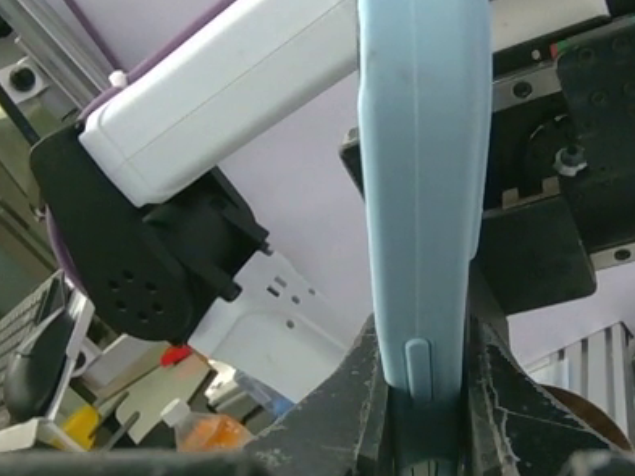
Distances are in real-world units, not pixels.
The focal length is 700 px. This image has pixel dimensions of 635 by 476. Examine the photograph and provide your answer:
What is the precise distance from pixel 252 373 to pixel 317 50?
199 mm

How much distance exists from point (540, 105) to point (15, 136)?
55.0 cm

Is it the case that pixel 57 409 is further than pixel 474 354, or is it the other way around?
pixel 57 409

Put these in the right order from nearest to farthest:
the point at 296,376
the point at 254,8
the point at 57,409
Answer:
1. the point at 254,8
2. the point at 296,376
3. the point at 57,409

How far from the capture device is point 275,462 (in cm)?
7.3

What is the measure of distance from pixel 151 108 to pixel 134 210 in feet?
0.19

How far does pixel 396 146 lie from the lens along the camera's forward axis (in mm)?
70

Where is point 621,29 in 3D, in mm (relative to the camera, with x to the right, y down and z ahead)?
(88, -61, 191)

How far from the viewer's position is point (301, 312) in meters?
0.42

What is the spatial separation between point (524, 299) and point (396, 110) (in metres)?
0.21

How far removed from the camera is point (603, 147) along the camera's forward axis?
21.2 cm

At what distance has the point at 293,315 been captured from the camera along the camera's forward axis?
41.8cm

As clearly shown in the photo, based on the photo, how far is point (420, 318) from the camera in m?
0.09

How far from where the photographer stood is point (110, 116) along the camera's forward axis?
1.207ft

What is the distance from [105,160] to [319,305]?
14.5cm

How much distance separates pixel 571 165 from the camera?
0.763ft

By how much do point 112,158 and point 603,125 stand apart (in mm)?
255

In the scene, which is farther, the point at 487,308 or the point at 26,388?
the point at 26,388

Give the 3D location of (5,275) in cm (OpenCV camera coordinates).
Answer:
(-213.4, 26.3, 531.3)

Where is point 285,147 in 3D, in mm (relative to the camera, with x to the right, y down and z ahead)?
(-30, -94, 742)

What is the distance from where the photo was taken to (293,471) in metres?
0.07

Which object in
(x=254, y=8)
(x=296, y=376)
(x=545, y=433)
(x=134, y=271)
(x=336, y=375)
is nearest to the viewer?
(x=545, y=433)

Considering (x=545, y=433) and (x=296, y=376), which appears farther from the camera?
(x=296, y=376)
